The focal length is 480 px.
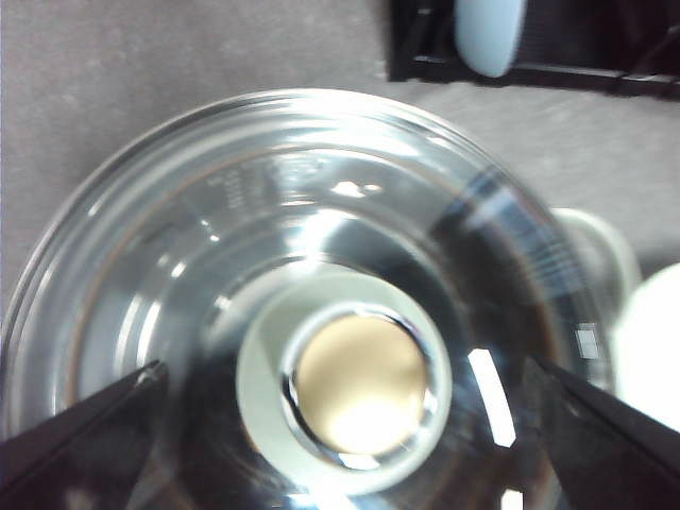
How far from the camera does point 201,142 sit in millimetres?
201

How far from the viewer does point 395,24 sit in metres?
0.376

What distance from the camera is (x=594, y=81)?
40.0 cm

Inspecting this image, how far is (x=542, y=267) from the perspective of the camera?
226 millimetres

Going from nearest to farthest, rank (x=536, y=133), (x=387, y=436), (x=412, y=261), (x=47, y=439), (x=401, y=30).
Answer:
(x=47, y=439), (x=387, y=436), (x=412, y=261), (x=401, y=30), (x=536, y=133)

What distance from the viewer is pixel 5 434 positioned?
169 mm

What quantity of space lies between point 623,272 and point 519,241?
60mm

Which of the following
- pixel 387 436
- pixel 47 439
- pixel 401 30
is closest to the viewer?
pixel 47 439

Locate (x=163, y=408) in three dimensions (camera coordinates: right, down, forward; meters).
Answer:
(-0.044, 0.036, 0.112)

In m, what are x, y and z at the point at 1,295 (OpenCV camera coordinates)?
(-0.221, 0.026, 0.304)

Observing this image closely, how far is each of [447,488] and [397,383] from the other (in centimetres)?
15.0

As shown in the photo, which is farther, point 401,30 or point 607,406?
point 401,30

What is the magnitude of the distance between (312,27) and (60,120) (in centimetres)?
19.5

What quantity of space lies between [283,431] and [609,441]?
9.8 cm

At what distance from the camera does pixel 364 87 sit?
375 millimetres

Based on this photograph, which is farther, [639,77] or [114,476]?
[639,77]

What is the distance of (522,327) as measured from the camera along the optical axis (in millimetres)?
247

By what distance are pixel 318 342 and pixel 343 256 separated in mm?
165

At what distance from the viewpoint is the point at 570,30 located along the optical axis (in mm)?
411

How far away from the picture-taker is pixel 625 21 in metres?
0.395

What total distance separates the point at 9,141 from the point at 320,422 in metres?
0.315

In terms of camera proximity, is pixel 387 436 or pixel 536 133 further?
pixel 536 133

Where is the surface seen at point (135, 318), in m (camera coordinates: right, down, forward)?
(-0.106, 0.031, 0.235)
